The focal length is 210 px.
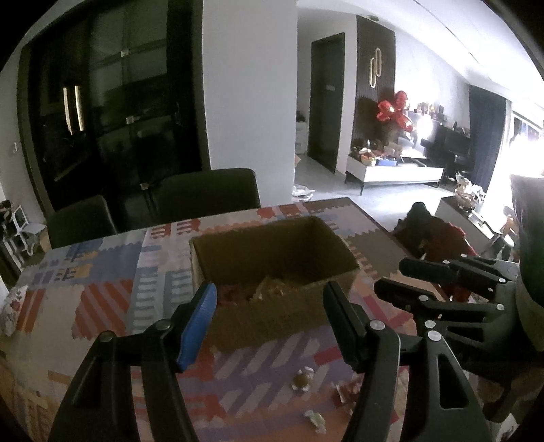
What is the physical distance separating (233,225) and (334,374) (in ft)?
1.556

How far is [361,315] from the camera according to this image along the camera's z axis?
3.26 inches

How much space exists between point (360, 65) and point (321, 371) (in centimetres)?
273.5

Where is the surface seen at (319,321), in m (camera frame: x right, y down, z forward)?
(0.088, 0.162, 0.342)

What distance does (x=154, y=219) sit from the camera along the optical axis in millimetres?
1498

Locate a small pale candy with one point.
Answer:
(314, 418)

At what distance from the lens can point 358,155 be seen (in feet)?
7.168

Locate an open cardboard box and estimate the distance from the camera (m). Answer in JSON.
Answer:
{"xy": [272, 305], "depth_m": 0.254}

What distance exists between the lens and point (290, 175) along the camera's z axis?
5.015 feet

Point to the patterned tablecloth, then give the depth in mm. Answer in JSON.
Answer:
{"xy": [102, 305], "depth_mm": 361}

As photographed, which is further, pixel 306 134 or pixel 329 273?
pixel 306 134

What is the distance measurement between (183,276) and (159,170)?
114.8 cm

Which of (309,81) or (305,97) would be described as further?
(305,97)

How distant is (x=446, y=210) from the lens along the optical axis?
1450 mm

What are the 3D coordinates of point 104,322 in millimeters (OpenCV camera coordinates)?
(-372, 205, 329)

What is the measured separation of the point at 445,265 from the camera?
0.129 meters

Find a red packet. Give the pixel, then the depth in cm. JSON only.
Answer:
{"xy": [345, 391], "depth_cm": 24.0}

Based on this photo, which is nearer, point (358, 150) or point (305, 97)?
point (358, 150)

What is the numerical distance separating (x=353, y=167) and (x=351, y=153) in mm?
206

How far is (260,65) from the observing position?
984 mm

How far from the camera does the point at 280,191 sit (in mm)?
1588
